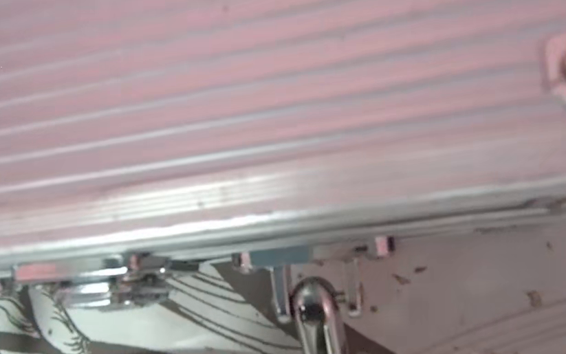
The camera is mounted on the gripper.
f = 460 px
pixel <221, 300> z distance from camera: 12.9 centimeters
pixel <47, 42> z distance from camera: 8.2 centimeters
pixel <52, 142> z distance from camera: 7.8 centimeters
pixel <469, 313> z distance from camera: 11.9 centimeters
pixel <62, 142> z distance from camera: 7.8 centimeters
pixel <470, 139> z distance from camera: 6.8 centimeters
